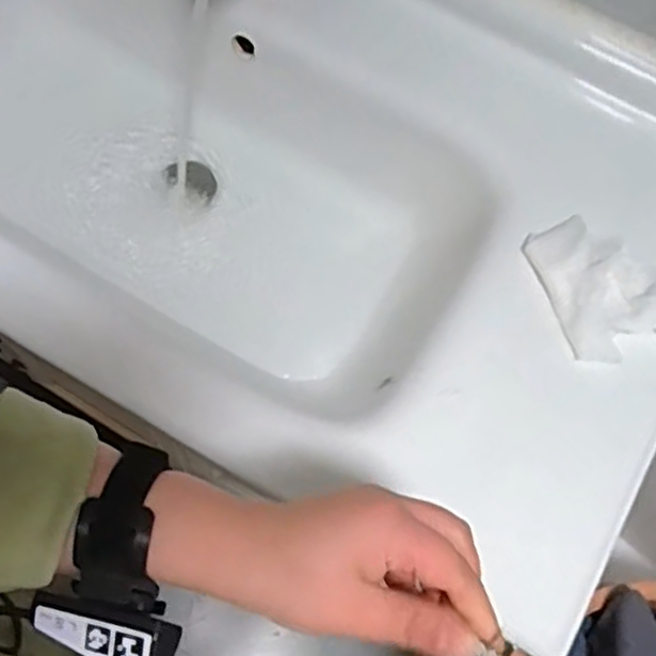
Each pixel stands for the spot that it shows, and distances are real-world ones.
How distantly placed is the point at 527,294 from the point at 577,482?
0.15 m

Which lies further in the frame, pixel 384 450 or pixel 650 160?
pixel 650 160

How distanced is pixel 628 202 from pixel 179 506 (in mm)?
585

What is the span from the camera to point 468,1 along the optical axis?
26.27 inches

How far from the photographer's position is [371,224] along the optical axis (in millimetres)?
731

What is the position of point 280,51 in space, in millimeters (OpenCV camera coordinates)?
(-50, -261, 707)

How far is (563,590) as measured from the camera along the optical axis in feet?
1.72

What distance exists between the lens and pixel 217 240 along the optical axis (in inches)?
28.81

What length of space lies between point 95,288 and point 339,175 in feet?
0.89

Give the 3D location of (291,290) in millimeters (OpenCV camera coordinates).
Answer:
(-40, -35, 727)

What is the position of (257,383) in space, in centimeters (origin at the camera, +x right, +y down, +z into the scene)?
(-5.8, 4.4, 56.5)

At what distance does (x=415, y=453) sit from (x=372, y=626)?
245 millimetres

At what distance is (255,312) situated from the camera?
72.1 centimetres

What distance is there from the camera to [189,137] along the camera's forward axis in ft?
2.43

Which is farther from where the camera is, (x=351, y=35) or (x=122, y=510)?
(x=351, y=35)

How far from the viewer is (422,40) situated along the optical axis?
2.250ft

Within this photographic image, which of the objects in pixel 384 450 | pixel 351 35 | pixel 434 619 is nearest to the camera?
pixel 434 619

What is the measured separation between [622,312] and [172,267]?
403mm

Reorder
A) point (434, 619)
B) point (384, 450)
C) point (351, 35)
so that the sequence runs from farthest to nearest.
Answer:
point (351, 35) → point (384, 450) → point (434, 619)

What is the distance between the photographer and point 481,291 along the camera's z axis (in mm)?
605

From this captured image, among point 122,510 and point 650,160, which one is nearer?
point 122,510

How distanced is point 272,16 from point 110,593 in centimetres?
54.9

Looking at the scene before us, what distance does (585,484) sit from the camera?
551 millimetres
